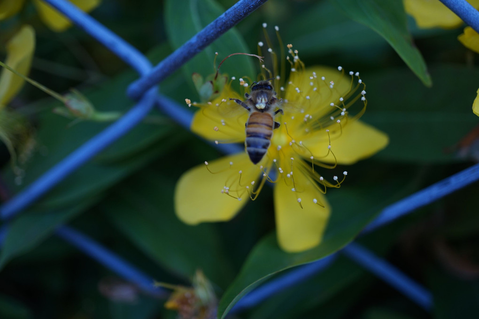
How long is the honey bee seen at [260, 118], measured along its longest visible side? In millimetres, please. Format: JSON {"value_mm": 14}
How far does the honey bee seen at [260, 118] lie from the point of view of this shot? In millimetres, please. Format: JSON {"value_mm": 94}
